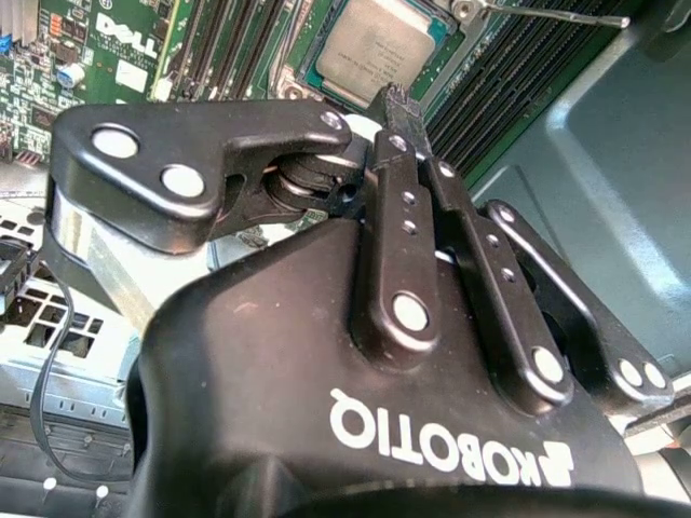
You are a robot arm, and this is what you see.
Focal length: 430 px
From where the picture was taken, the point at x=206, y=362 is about 6 centimetres away.
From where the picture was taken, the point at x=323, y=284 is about 8 centimetres away.
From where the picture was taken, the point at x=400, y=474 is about 6 centimetres away.
